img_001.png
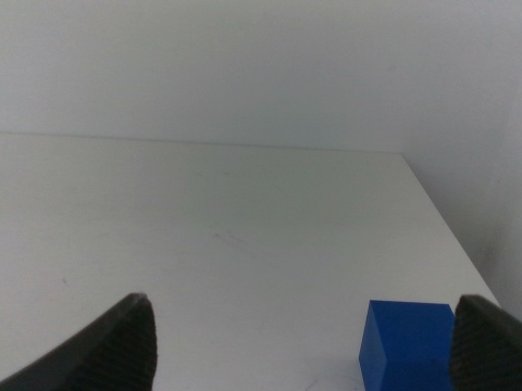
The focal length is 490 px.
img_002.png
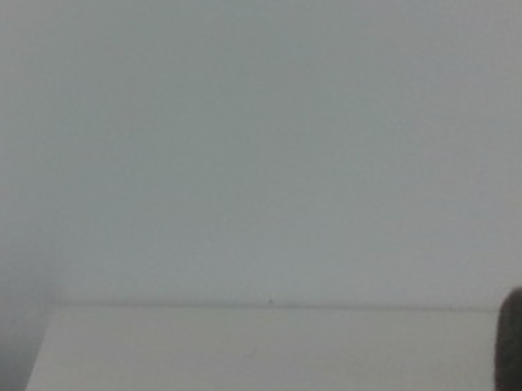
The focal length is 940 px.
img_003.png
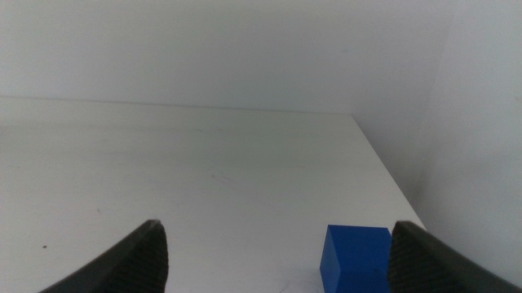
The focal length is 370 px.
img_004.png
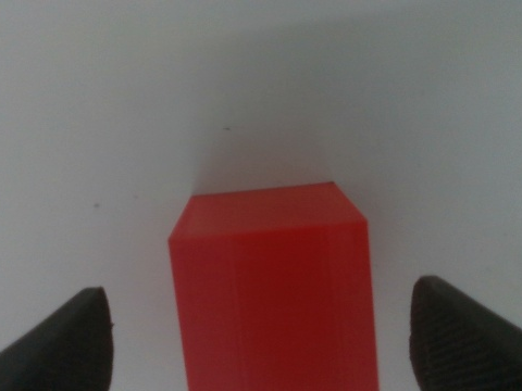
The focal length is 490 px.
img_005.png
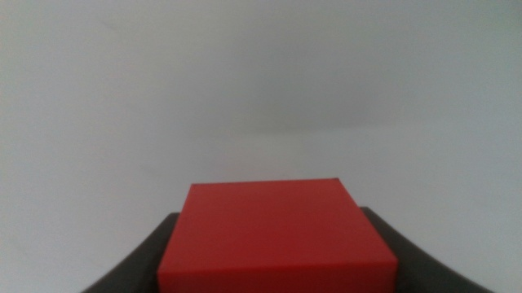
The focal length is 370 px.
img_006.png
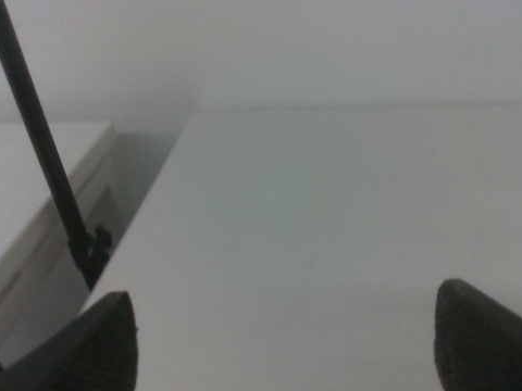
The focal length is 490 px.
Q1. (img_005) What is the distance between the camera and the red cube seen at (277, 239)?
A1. Approximately 9.4 centimetres

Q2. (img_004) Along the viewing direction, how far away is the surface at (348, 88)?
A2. Approximately 16.4 centimetres

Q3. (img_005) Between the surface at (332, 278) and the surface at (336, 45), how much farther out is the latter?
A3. Approximately 8.8 centimetres

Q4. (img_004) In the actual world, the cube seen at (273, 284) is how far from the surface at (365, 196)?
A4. Approximately 5.8 centimetres

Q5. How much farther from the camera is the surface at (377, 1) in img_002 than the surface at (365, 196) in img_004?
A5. 40.6 centimetres

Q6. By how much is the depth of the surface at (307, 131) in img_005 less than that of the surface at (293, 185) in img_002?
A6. 47.2 centimetres

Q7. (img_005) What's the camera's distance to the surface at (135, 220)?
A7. Approximately 18.1 centimetres

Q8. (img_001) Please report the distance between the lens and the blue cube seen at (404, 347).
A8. Approximately 26.4 centimetres

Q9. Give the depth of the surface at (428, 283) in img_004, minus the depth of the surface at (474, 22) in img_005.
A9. -6.5 centimetres

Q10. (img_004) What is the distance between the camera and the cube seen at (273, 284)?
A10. Approximately 13.3 centimetres

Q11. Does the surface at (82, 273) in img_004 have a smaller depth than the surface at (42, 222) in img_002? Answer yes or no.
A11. Yes

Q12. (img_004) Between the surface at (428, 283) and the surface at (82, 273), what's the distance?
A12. Approximately 12.6 centimetres

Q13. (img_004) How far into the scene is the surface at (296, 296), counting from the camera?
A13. Approximately 13.4 centimetres

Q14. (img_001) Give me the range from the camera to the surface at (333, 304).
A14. Approximately 37.5 centimetres

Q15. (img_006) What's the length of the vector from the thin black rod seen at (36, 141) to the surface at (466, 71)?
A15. Approximately 48.6 centimetres

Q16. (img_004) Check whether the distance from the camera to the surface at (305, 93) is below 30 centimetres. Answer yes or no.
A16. Yes

